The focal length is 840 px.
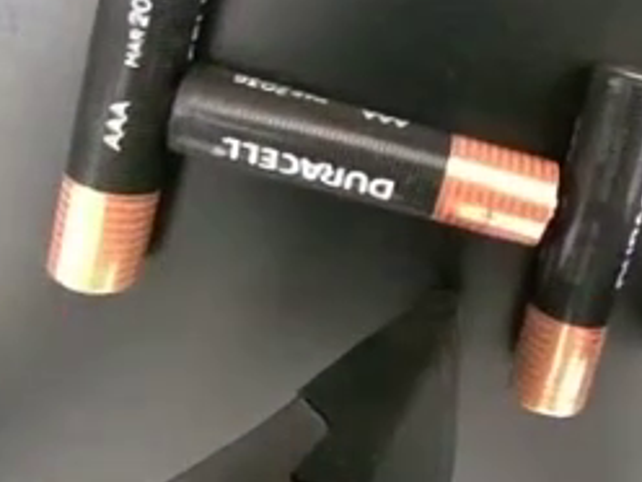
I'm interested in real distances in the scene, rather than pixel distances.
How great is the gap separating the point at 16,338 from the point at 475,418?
64mm

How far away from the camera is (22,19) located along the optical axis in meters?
0.105

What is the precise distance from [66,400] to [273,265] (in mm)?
37

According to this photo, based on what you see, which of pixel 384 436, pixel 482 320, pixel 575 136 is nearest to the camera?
pixel 384 436

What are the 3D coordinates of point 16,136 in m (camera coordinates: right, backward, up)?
(-0.036, -0.111, 0.013)

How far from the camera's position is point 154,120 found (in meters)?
0.100

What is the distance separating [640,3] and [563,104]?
16 millimetres

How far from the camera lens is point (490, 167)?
0.096 m

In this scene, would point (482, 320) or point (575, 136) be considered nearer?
point (575, 136)

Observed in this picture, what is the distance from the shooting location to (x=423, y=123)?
4.10 inches

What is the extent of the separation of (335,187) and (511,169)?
0.021m

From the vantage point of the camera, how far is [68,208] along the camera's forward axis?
0.344ft

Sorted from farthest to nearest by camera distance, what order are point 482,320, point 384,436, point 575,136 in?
1. point 482,320
2. point 575,136
3. point 384,436

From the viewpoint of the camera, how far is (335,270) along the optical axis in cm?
11.5

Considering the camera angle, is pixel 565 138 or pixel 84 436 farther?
pixel 84 436

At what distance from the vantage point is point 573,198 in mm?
97

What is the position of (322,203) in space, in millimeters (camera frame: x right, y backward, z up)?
(1, -111, 5)

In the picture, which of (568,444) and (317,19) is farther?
(568,444)

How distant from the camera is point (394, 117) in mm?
104

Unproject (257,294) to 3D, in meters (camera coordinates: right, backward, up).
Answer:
(-0.008, -0.118, -0.007)

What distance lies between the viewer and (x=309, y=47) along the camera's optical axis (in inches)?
4.03

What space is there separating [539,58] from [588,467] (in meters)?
0.064
